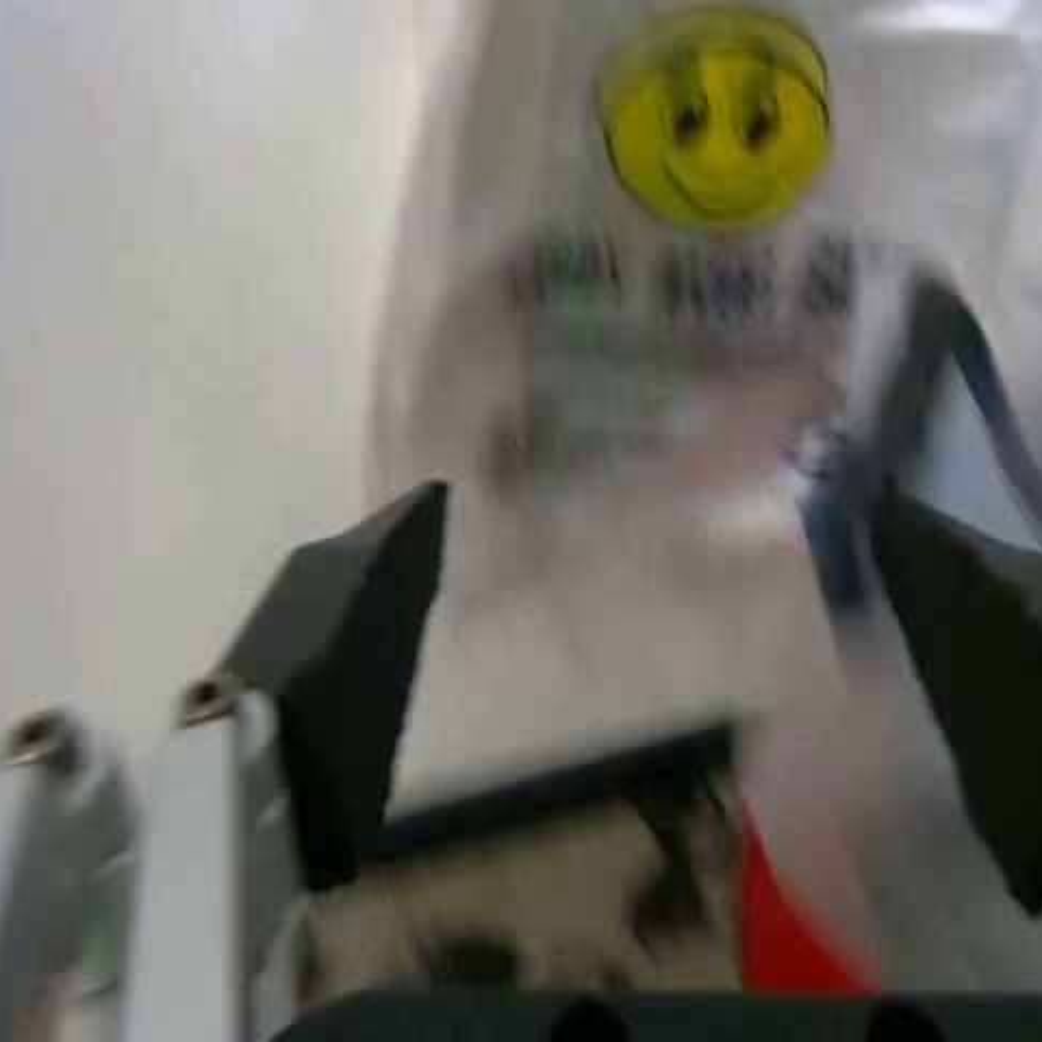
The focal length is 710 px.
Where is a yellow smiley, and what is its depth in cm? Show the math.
Position in the image: (713, 103)
Edge pixels: (608, 143), (825, 97)
Size in pixels = sqrt((825 - 608)**2 + (143 - 97)**2) = 222 px
Actual size ~ 10.1 cm
Depth = focal length * actual size / size in pixels = 710 * 10.1 / 222 = 32.3 cm
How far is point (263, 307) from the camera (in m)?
0.316
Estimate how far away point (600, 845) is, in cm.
50.8
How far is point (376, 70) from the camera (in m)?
0.297
